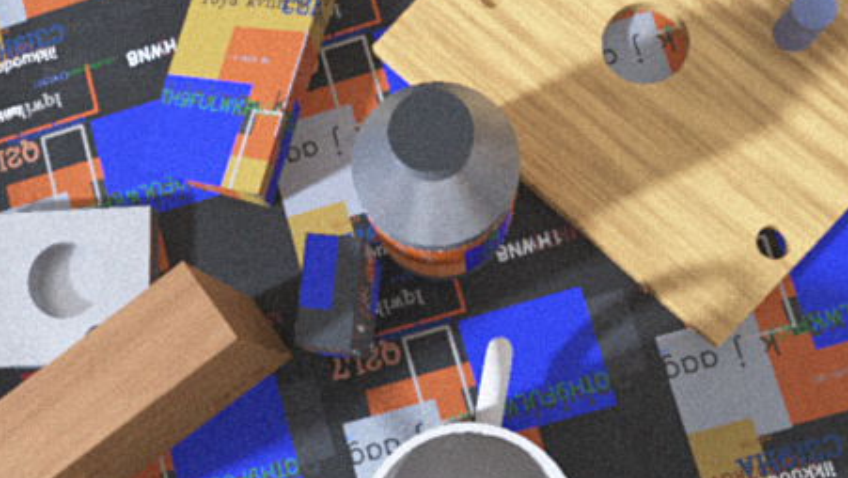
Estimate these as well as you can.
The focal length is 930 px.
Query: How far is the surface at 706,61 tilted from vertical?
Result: About 90°
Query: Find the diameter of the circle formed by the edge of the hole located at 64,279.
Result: About 4 cm
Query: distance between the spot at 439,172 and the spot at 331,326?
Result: About 9 cm
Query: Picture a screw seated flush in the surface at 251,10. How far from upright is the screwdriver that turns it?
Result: About 21°
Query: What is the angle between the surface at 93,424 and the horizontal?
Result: About 0°
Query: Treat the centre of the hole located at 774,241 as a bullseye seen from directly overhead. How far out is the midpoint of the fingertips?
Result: About 18 cm
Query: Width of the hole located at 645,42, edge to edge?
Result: About 4 cm
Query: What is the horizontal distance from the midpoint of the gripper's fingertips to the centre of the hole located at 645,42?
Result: About 22 cm
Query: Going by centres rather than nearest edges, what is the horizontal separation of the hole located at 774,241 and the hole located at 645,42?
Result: About 11 cm
